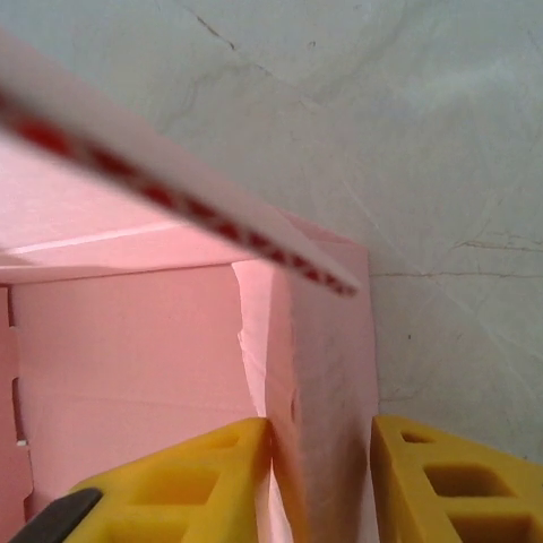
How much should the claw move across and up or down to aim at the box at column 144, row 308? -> Left 0.055 metres and up 0.001 metres.
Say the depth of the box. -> Roughly 0.140 metres.
